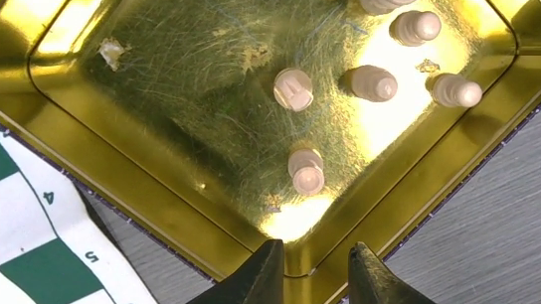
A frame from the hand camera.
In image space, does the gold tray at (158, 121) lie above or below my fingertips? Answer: above
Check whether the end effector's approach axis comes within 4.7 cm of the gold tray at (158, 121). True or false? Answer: false
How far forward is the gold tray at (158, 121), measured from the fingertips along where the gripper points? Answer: 78 mm
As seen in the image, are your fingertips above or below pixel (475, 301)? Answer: above
